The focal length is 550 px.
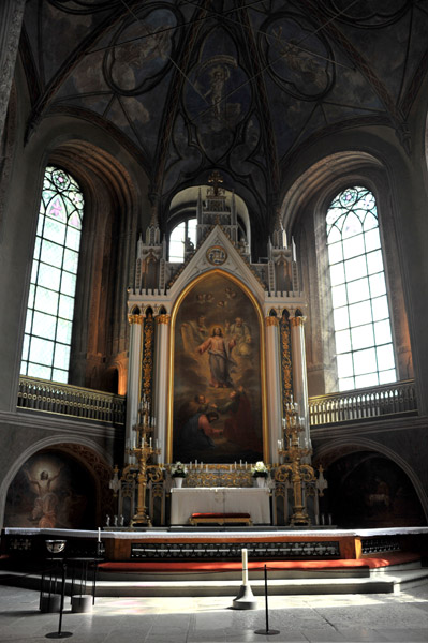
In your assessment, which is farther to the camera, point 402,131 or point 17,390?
point 402,131

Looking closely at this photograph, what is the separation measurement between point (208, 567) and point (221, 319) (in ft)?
28.9

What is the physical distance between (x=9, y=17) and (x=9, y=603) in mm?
9059

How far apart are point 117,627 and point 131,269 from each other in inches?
543

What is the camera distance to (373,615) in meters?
6.21

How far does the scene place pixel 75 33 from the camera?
15805mm

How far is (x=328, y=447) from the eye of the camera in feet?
50.0

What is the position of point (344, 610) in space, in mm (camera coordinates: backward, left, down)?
(-6586, -1560, 3446)

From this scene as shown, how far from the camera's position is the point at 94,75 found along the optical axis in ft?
55.7

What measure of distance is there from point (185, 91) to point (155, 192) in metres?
3.53

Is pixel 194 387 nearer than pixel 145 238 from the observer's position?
Yes

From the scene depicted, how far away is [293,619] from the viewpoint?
19.8 feet

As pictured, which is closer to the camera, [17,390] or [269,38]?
[17,390]

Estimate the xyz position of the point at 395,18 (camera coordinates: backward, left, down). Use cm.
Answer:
(-1559, -512, -855)

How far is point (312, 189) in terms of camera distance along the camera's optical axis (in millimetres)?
19344

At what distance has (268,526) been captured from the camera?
1270 centimetres

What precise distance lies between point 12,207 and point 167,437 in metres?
7.35

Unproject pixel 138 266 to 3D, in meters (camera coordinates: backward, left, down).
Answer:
(-16.50, 2.24, -1.65)

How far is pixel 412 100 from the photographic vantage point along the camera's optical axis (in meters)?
16.1

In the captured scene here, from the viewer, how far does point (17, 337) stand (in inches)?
549

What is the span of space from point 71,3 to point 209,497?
13726 millimetres
